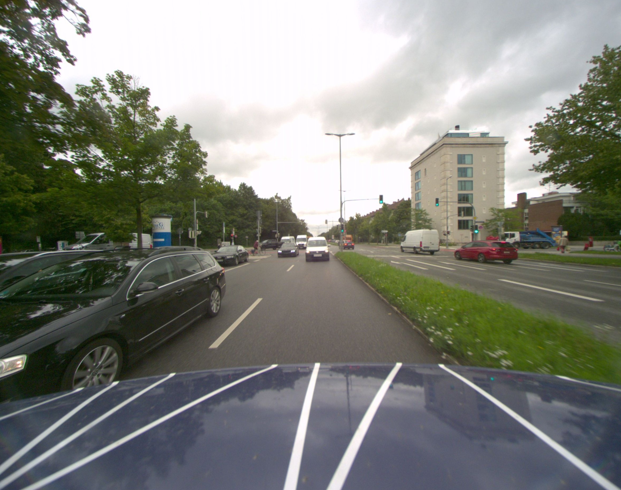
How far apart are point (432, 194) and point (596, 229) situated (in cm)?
3260

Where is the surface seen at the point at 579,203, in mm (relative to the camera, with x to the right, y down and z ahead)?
(58758, -9170, 50792)

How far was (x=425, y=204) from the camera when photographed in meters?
59.9

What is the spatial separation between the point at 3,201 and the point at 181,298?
13999mm

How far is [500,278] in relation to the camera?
369 inches

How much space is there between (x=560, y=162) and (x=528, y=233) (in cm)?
3097

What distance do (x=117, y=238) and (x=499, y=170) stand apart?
65.5 meters

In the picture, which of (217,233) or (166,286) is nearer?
(166,286)

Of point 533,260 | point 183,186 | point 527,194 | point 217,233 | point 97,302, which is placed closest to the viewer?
point 97,302

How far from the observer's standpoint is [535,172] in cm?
1620

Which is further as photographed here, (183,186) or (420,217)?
(420,217)

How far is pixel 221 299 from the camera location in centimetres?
563

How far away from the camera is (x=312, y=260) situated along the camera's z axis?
678 inches

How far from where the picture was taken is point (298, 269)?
13.8 m

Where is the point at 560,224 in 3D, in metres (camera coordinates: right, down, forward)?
(52.95, -4.35, 49.36)

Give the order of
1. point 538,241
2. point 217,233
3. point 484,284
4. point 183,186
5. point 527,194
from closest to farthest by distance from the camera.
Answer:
1. point 484,284
2. point 183,186
3. point 538,241
4. point 217,233
5. point 527,194

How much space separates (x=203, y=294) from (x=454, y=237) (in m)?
56.7

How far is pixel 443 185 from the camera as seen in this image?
51492 mm

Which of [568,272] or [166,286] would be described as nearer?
[166,286]

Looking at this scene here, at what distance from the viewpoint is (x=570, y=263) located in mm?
14410

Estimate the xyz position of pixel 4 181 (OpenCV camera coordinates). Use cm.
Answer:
(-1453, -303, 1192)

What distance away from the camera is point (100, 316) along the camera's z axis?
2.71 metres

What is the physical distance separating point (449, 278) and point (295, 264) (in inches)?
401
